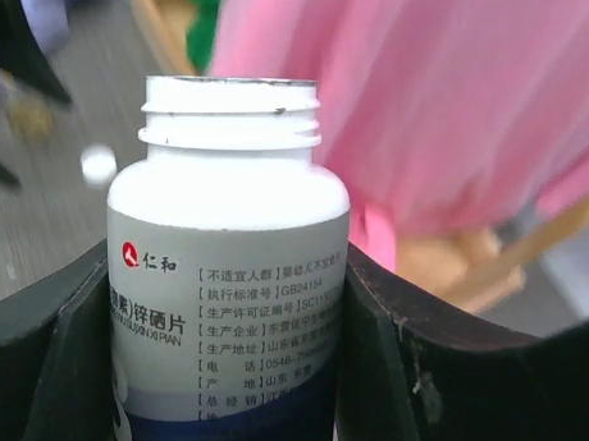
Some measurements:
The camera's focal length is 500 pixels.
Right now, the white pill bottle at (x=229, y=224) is 2.6 inches from the gripper tips.
